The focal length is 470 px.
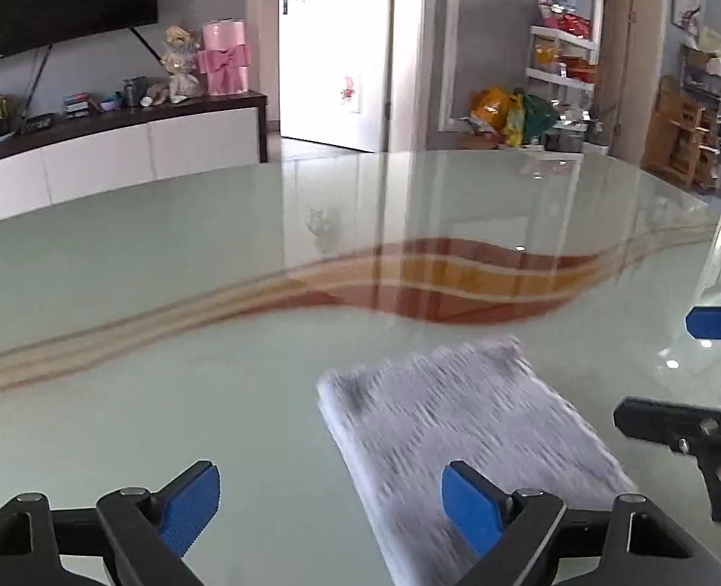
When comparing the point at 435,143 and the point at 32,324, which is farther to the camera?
the point at 435,143

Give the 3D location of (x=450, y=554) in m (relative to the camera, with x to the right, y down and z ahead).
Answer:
(0.032, 0.086, 0.138)

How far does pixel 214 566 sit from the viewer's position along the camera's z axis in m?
0.15

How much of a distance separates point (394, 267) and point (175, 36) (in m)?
1.69

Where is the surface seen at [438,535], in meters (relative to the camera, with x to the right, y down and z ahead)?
(0.028, 0.082, 0.145)

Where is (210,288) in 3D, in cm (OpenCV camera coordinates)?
(-10.7, -0.5, 32.5)

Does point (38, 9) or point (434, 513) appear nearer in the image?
point (434, 513)

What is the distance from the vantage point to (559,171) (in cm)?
70.4

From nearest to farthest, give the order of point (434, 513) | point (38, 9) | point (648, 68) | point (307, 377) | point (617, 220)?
point (434, 513), point (307, 377), point (617, 220), point (38, 9), point (648, 68)

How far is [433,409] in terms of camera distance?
0.661 feet

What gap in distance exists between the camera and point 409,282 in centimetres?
34.8

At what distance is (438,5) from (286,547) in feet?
7.97

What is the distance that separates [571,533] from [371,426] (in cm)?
11.9

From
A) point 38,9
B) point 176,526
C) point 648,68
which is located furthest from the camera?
point 648,68

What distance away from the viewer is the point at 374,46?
90.75 inches

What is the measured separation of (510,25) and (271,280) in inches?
98.58

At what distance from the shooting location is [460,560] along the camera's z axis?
137mm

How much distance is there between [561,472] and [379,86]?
253.6 centimetres

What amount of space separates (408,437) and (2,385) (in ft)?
0.79

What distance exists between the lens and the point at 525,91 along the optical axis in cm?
240.3

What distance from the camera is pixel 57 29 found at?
1.27m

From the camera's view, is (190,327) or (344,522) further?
(190,327)

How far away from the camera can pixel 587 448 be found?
0.18m
